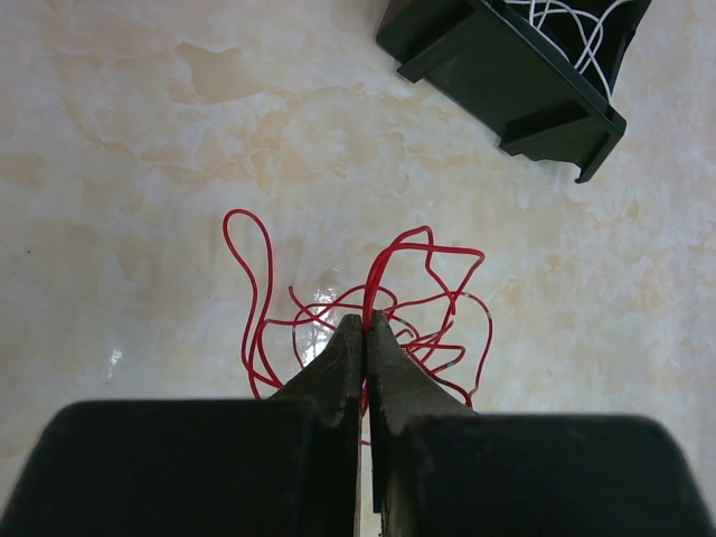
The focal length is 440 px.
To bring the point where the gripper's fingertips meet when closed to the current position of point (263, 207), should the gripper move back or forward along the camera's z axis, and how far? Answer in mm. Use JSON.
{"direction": "forward", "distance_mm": 78}

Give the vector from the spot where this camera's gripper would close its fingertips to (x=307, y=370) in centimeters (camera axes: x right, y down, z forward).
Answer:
(-1.3, 0.3, -5.4)

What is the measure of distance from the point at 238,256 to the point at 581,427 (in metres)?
0.206

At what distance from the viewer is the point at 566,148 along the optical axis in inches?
11.08

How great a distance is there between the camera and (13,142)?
0.588 ft

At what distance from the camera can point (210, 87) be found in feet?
0.706

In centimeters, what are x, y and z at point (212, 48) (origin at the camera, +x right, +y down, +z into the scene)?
(-7.5, -11.0, 21.5)

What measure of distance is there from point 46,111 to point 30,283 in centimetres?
7.4

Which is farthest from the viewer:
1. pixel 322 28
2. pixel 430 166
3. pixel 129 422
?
pixel 430 166

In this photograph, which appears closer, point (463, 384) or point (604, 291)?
point (463, 384)

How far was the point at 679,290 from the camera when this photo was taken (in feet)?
1.348

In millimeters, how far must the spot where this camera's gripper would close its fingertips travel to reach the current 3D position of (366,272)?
108

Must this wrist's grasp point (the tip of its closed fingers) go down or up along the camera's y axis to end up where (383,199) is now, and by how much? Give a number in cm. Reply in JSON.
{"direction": "up", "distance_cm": 6.1}

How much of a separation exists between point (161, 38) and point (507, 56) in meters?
0.170

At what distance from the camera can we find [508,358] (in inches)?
12.12

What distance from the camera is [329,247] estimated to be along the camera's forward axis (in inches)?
9.63

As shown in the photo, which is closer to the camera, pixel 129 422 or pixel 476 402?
pixel 129 422

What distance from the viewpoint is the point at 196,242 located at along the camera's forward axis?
0.212m

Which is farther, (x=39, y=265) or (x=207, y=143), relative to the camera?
(x=207, y=143)

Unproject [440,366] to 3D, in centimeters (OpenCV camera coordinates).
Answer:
(4.9, 6.2, 28.1)

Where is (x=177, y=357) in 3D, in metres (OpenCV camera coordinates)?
(-0.089, 0.042, 0.208)

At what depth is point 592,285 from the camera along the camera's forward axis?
35.1 centimetres

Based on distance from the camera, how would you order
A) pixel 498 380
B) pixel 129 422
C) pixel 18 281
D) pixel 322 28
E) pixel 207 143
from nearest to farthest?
pixel 129 422 < pixel 18 281 < pixel 207 143 < pixel 322 28 < pixel 498 380

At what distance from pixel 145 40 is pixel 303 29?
81 mm

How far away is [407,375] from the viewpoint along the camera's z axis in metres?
0.092

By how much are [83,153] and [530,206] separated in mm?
277

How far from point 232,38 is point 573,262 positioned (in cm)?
28.3
